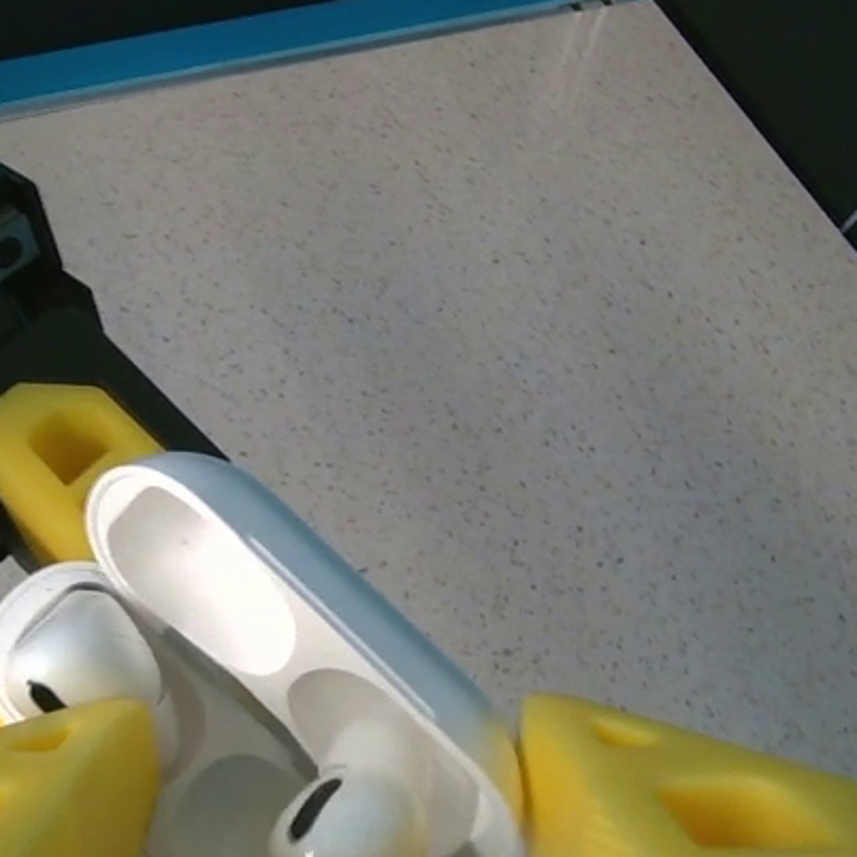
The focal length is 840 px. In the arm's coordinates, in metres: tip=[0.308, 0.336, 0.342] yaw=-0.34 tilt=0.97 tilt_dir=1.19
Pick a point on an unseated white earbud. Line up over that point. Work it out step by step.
Unseated white earbud: at (348, 843)
Spot straight below the gripper: (320, 734)
Error right in the image ≈ 0.002 m
Error up in the image ≈ -0.011 m
Image right, in the arm's axes = (cos(yaw), sin(yaw)) = (cos(-0.34), sin(-0.34)) = (0.943, -0.333)
Image up, in the arm's axes = (-sin(yaw), cos(yaw)) = (0.333, 0.943)
Move = error right · image right + error up · image up = 0.002 · (0.943, -0.333) + (-0.011) · (0.333, 0.943) = (-0.002, -0.011) m
New position = tip + move = (0.308, 0.336) + (-0.002, -0.011) = (0.306, 0.325) m
Length of the move = √((-0.002)² + (-0.011)²) = 0.011 m
Already lined up (within 0.02 m)? 0.011 < 0.02, so yes
